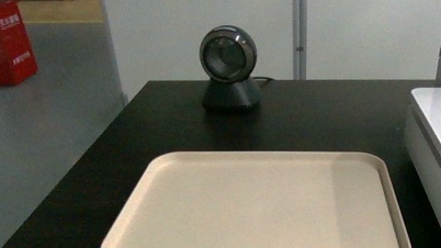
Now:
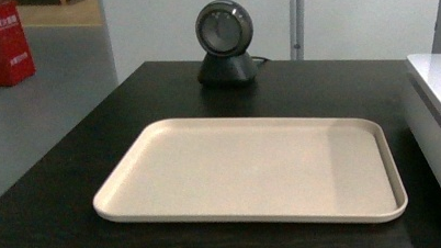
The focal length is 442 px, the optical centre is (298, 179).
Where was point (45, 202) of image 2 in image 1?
[53, 247]
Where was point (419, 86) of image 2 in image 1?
[423, 125]
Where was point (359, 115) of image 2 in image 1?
[363, 145]
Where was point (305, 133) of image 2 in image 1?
[309, 167]
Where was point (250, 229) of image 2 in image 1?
out of view
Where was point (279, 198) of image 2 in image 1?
[283, 244]
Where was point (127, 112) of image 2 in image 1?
[132, 141]
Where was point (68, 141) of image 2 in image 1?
[74, 174]
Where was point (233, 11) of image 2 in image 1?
[236, 37]
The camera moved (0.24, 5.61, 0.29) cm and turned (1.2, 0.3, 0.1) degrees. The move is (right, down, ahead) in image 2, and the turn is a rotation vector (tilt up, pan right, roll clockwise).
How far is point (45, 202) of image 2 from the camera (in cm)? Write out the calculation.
Match in image 1: (53, 247)
Lens distortion: small
Without the rotation = (53, 247) rotated by (-1.2, -0.3, -0.1) degrees = (49, 257)
Parallax in y = 257 - 202 = 55 px
Pixels from centre = 257 - 179 = 78 px
Depth = (focal length * move down - pixels from centre * move ahead) / parallax = (442 * 5.61 - 78 * 0.29) / 55 = (2479.62 - 22.62) / 55 = 2457 / 55 = 44.7 cm
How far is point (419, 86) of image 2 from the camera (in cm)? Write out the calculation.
Match in image 1: (423, 125)
Lens distortion: small
Without the rotation = (423, 125) rotated by (-1.2, -0.3, -0.1) degrees = (420, 134)
Parallax in y = 134 - 86 = 48 px
Pixels from centre = 134 - 179 = -45 px
Depth = (focal length * move down - pixels from centre * move ahead) / parallax = (442 * 5.61 - (-45) * 0.29) / 48 = (2479.62 - (-13.05)) / 48 = 2492.67 / 48 = 51.9 cm
